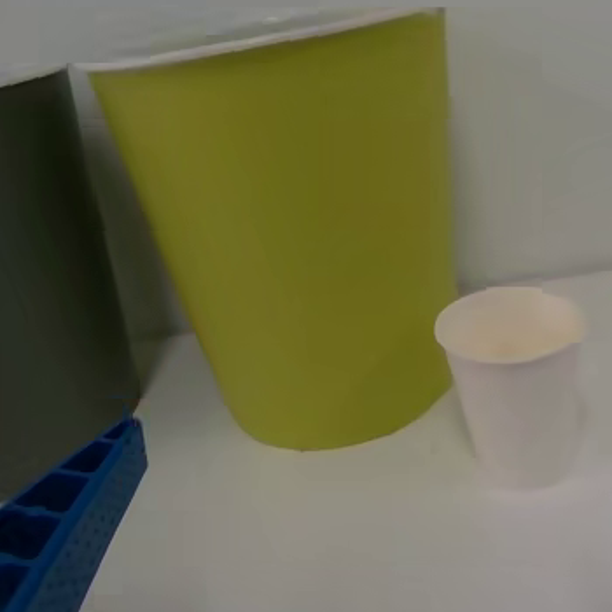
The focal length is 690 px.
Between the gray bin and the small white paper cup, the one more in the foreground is the small white paper cup.
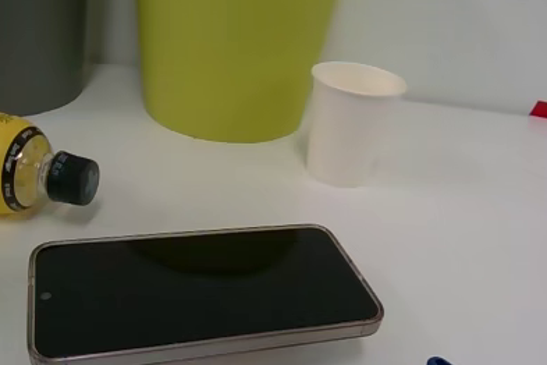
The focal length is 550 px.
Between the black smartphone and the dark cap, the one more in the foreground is the black smartphone.
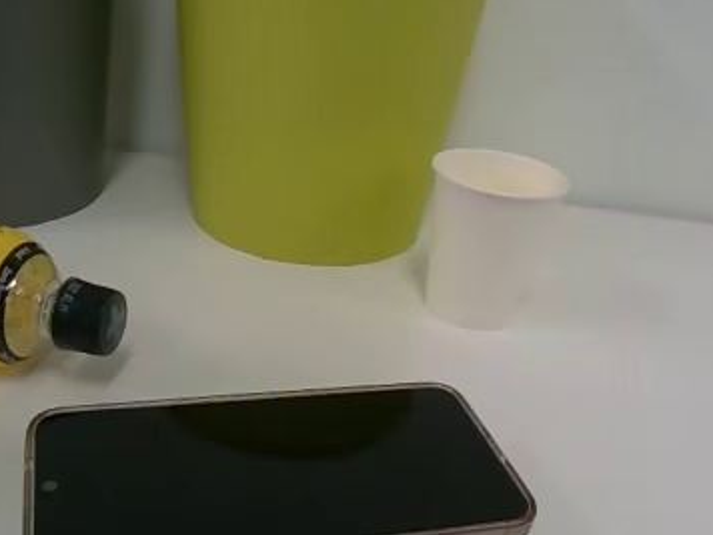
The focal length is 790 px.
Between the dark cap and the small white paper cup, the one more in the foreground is the dark cap.
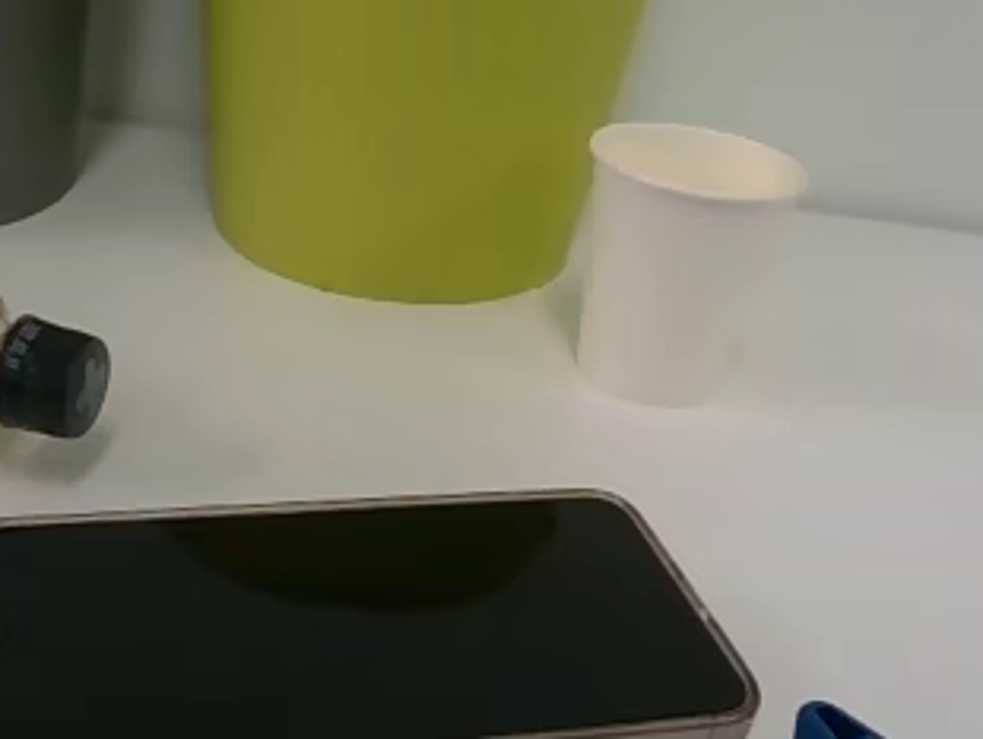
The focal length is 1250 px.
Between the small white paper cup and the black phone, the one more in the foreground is the black phone.
